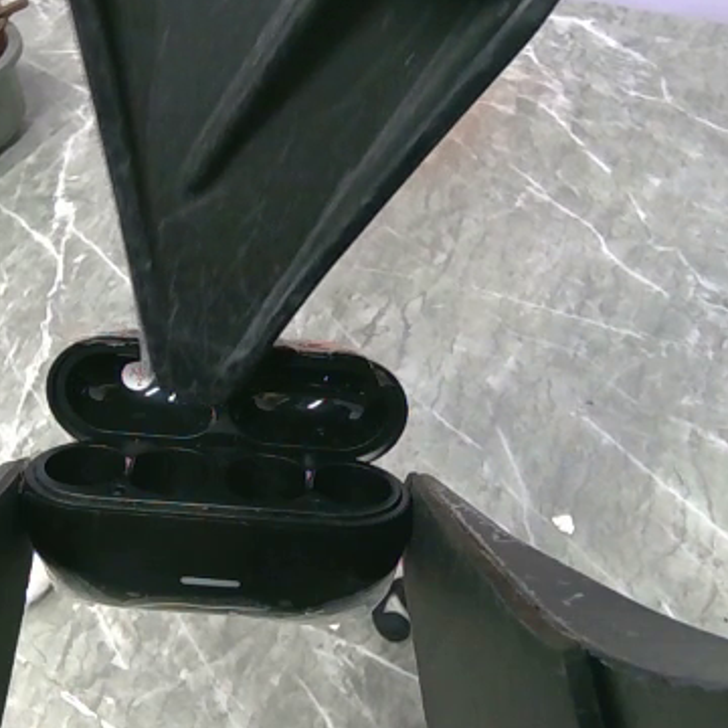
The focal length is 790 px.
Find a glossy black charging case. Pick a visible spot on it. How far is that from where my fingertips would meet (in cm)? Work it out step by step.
Where the fingertips would meet: at (224, 487), depth ≈ 14.9 cm
Glossy black charging case: at (247, 504), depth ≈ 13.0 cm
Forward = object depth − fingertip depth = 13.0 − 14.9 = -1.9 cm
Right of the fingertips ≈ 0.4 cm
Down from the fingertips ≈ 0.0 cm
Distance = √(forward² + right² + down²) = √((-1.9)² + 0.4² + 0.0²) = 1.9 cm
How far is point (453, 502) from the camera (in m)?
0.126
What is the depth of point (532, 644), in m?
0.083
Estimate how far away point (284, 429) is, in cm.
13.7
